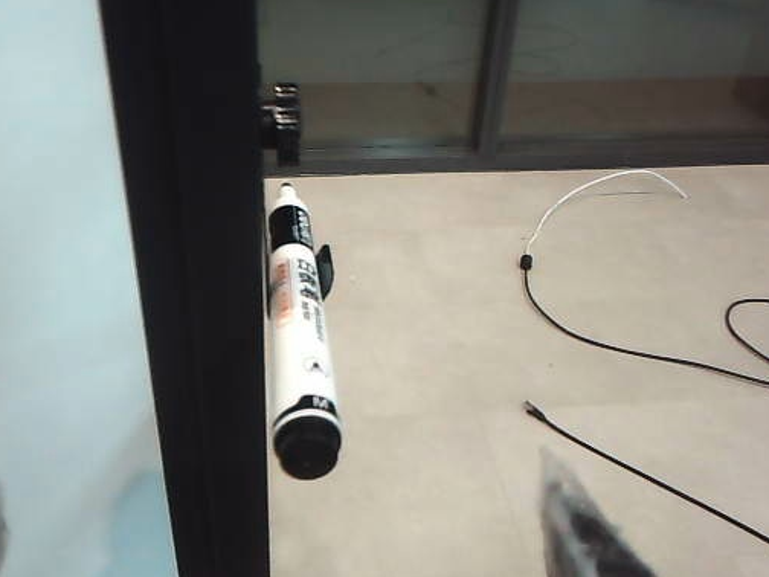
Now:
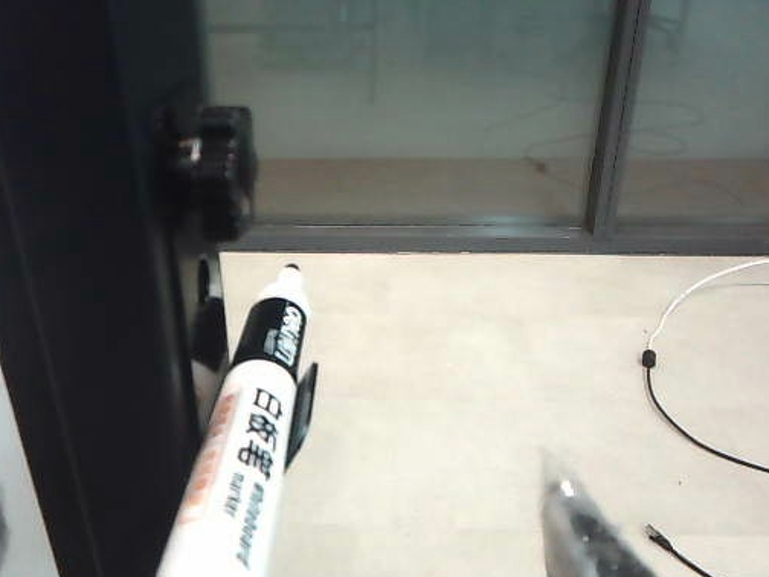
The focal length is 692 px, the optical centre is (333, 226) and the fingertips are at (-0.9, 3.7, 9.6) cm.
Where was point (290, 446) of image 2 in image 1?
[322, 290]
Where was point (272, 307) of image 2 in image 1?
[287, 211]
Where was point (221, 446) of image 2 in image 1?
[289, 289]
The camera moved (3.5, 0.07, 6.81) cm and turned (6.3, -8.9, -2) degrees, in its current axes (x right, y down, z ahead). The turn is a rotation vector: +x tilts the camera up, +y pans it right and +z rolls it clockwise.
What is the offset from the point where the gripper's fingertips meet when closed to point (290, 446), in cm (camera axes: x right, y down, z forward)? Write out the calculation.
Same point in image 1: (322, 290)
Lens distortion: small
With the camera's turn undone = (322, 290) rotated by (-6.3, 8.9, 2) degrees = (427, 370)
Disparity in x = 427 − 290 = 137 px
Pixels from centre = 427 − 333 = 94 px
Depth = (focal length × move right − pixels from centre × move ahead) / disparity = (692 × 3.5 − 94 × 6.81) / 137 = (2422 − 640.14) / 137 = 1781.86 / 137 = 13.0 cm
Right of the camera = (x − centre x) × depth / focal length = (290 − 333) × 13.0 / 692 = -0.8 cm
Down from the camera = (y − centre y) × depth / focal length = (446 − 226) × 13.0 / 692 = 4.1 cm
Offset = (right, down, depth) − fingertips = (-0.8, 4.1, 13.0) − (-0.9, 3.7, 9.6) = (0.1, 0.4, 3.4) cm
If I closed now, would that point be between the fingertips? no
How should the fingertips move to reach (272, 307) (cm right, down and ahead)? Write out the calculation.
Same point in image 1: (287, 211)
Lens distortion: small
With the camera's turn undone = (287, 211) rotated by (-6.3, 8.9, 2) degrees = (394, 288)
Disparity in x = 394 − 272 = 122 px
Pixels from centre = 394 − 333 = 61 px
Depth = (focal length × move right − pixels from centre × move ahead) / disparity = (692 × 3.5 − 61 × 6.81) / 122 = (2422 − 415.41) / 122 = 2006.59 / 122 = 16.4 cm
Right of the camera = (x − centre x) × depth / focal length = (272 − 333) × 16.4 / 692 = -1.4 cm
Down from the camera = (y − centre y) × depth / focal length = (307 − 226) × 16.4 / 692 = 1.9 cm
Offset = (right, down, depth) − fingertips = (-1.4, 1.9, 16.4) − (-0.9, 3.7, 9.6) = (-0.5, -1.8, 6.8) cm
If I closed now, would that point be between the fingertips? no
